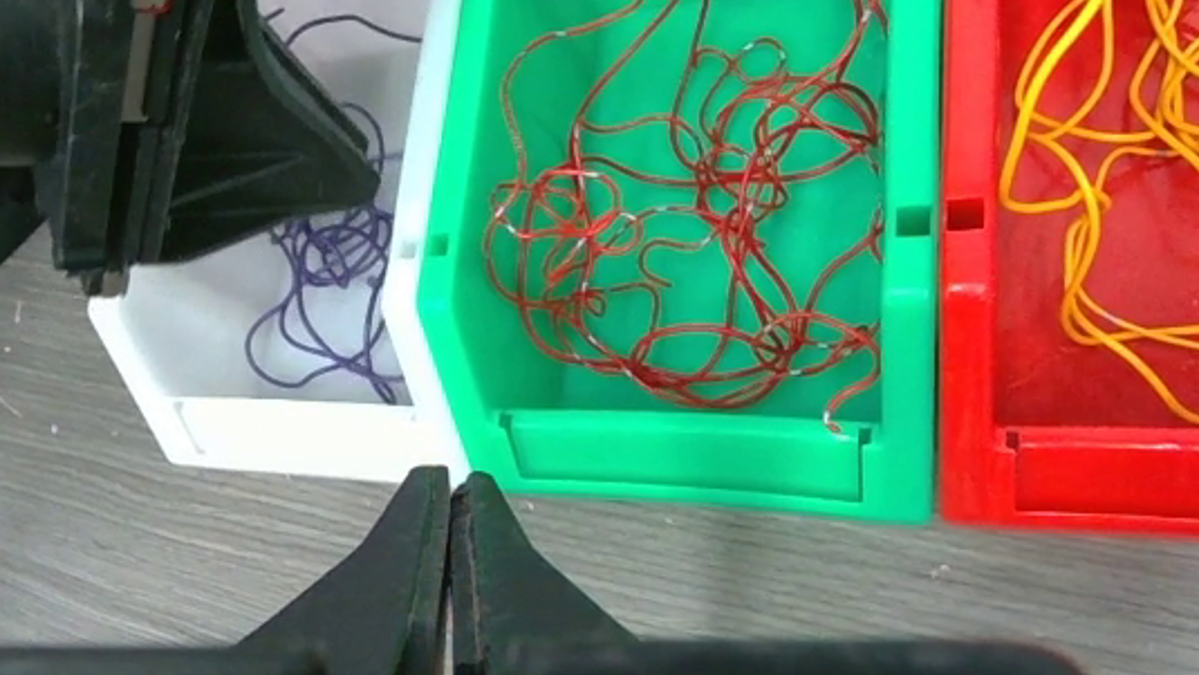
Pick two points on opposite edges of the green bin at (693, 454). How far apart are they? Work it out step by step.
Actual size ~ 11.9 cm
Edge pixels: (440, 163), (938, 173)
Size in the image = sqrt((938 - 440)**2 + (173 - 163)**2) = 498 px
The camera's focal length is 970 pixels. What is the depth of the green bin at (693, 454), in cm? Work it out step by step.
Depth = focal length * actual size / size in the image = 970 * 11.9 / 498 = 23.2 cm
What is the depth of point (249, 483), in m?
0.361
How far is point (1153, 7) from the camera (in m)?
0.236
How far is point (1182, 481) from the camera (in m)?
0.196
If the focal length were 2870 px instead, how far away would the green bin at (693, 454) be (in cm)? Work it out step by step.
Depth = focal length * actual size / size in the image = 2870 * 11.9 / 498 = 68.6 cm
